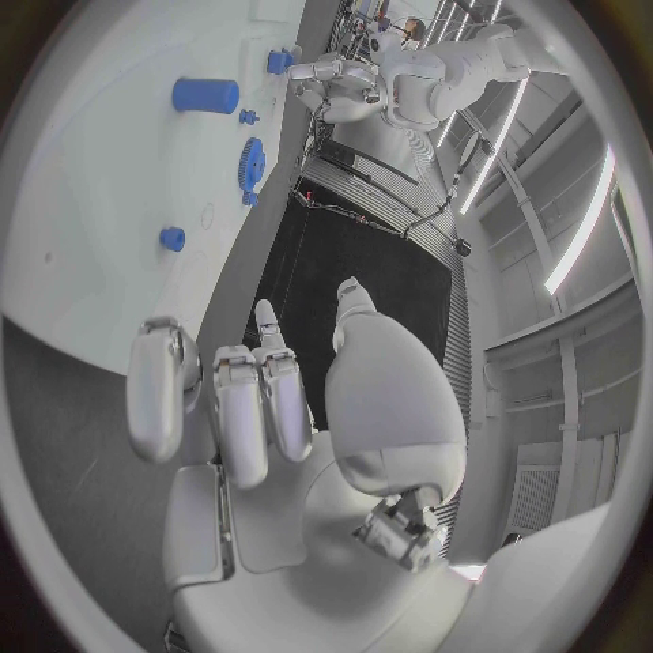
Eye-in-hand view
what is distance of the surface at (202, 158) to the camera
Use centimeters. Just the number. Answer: 11.4
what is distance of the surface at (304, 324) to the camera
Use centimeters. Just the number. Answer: 91.8
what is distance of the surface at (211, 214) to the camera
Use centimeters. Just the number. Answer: 16.7
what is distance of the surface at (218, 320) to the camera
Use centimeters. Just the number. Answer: 28.5
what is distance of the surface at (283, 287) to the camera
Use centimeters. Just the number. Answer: 90.5
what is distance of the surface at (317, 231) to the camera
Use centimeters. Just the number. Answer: 97.8
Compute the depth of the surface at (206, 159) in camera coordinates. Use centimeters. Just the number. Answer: 12.0
